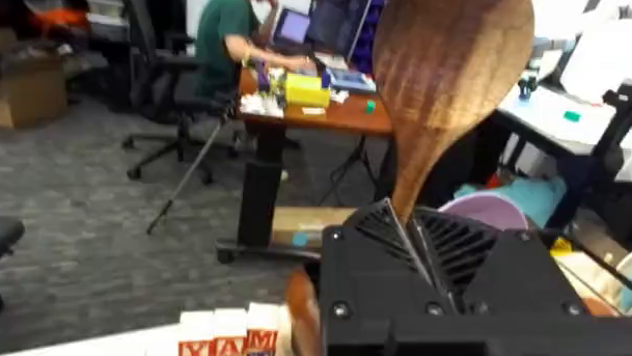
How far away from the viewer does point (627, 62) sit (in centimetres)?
195.7

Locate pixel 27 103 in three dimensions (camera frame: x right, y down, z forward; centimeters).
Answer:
(-180.3, -46.7, 235.7)

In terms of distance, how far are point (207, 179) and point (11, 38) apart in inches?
60.48

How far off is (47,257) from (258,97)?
108.5 cm

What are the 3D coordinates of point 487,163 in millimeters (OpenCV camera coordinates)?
(784, -66, 1733)

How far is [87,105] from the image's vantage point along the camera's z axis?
2.839 metres

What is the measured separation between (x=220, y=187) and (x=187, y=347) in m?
1.951

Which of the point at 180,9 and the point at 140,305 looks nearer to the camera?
the point at 140,305

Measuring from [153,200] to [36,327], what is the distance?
0.826 meters

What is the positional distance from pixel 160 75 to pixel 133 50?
34.69 inches

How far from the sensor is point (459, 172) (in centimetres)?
138.0

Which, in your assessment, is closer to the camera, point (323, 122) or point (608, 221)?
point (323, 122)

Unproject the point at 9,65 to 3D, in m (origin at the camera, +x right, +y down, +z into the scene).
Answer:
(-1.771, -0.648, 2.183)

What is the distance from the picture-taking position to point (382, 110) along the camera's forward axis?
1653 mm

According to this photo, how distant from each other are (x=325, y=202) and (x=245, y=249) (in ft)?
2.603

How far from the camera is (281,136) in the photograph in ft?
4.715

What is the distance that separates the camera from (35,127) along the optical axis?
2404mm

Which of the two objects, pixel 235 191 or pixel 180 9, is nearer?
pixel 235 191

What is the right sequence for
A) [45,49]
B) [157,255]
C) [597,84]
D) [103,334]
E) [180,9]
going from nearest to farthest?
[103,334] → [157,255] → [597,84] → [45,49] → [180,9]

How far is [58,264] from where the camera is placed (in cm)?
150.7

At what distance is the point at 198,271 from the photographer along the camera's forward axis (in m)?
1.623

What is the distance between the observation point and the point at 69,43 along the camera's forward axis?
2.958m

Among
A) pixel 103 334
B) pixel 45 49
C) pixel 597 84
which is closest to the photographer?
pixel 103 334
